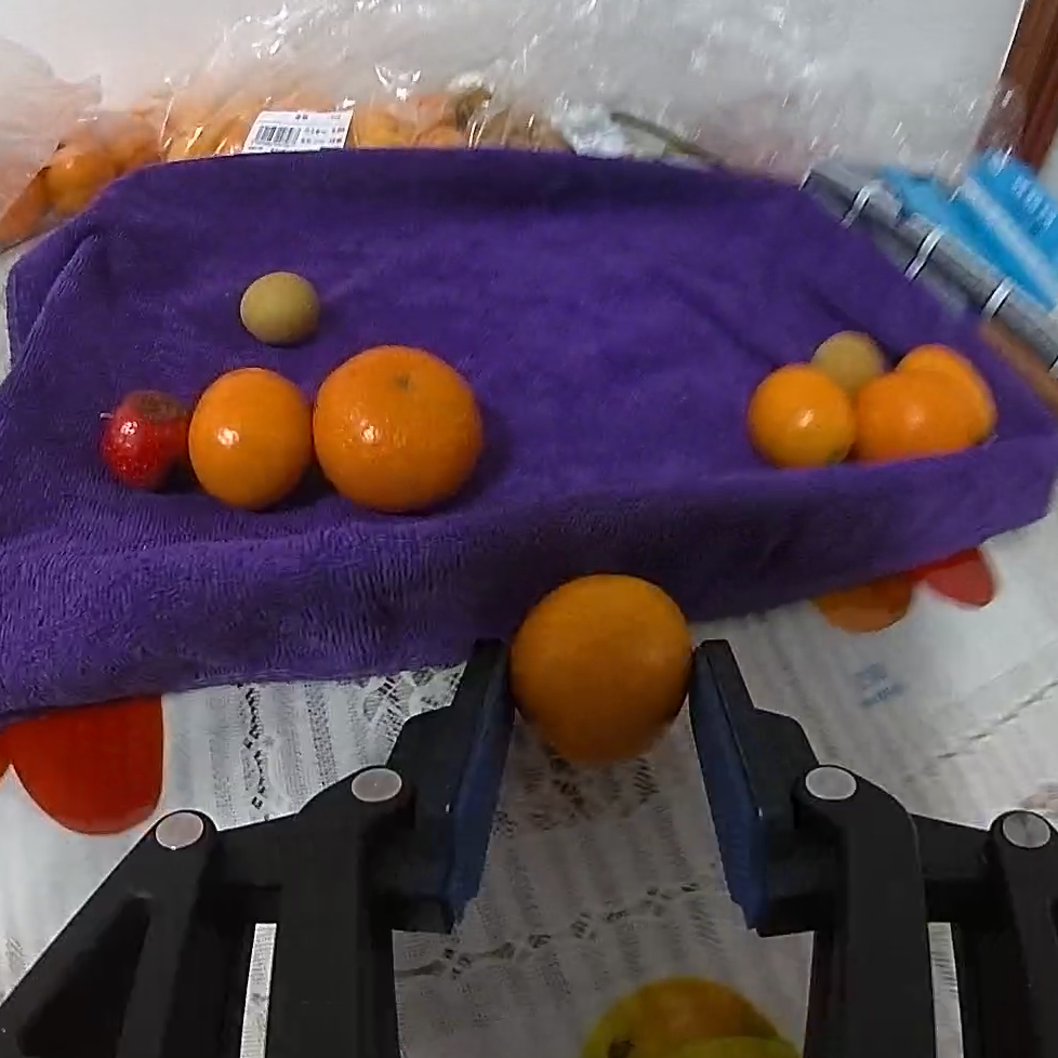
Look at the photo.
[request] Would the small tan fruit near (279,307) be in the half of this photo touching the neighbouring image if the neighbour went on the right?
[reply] No
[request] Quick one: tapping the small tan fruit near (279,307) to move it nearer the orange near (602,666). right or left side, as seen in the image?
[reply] Left
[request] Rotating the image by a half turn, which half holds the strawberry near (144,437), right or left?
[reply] Right
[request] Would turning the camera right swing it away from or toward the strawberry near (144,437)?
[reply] Away from
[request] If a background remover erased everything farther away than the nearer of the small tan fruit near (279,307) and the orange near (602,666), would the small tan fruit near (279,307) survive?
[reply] No
